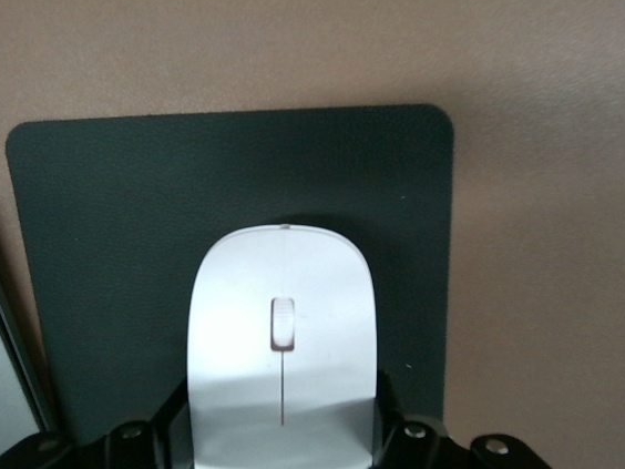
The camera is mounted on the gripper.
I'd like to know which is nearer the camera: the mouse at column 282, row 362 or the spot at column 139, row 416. the mouse at column 282, row 362
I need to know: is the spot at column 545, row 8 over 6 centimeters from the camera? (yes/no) yes
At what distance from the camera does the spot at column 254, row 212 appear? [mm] 160 millimeters
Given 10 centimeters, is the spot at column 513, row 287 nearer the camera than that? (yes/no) no
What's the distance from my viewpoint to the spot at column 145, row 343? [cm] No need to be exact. 17 centimeters
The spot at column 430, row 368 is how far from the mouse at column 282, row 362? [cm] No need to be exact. 8 centimeters
